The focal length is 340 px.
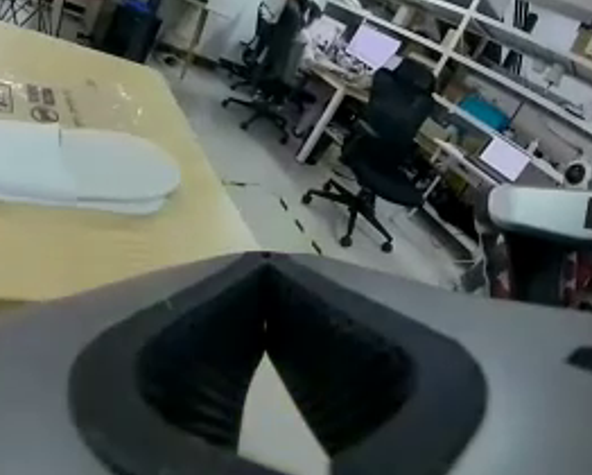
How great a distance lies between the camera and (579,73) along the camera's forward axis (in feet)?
7.879

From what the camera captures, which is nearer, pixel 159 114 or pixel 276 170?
pixel 159 114

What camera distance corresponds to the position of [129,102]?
0.536 meters

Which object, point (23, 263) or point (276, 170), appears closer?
point (23, 263)

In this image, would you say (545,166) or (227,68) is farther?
(227,68)

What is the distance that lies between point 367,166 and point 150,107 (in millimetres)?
1747

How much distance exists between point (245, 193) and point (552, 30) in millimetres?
6319

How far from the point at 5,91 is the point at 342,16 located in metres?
4.414

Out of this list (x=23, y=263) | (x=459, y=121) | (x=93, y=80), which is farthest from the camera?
(x=459, y=121)

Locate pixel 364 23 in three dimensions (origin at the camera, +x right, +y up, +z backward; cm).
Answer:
(80.5, 219.8, -312.6)

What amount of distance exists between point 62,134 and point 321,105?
2898 millimetres

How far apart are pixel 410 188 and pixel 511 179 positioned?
3.078 ft

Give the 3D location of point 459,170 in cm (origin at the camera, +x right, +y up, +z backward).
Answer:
(145.3, 50.3, -291.5)

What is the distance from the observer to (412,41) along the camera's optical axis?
321.5cm

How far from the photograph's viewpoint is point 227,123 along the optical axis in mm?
2629

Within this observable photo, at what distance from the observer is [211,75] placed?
3.327 meters

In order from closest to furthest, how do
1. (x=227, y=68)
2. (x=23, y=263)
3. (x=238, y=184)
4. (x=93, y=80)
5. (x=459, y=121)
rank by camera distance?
(x=23, y=263)
(x=93, y=80)
(x=238, y=184)
(x=459, y=121)
(x=227, y=68)

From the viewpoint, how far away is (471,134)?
3.098 m

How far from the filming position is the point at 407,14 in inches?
131.93

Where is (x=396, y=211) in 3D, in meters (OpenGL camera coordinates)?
(0.897, 0.200, -3.111)

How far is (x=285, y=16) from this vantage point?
2275 mm

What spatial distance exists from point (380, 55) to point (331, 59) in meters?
0.496

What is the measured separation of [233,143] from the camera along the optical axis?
8.000ft
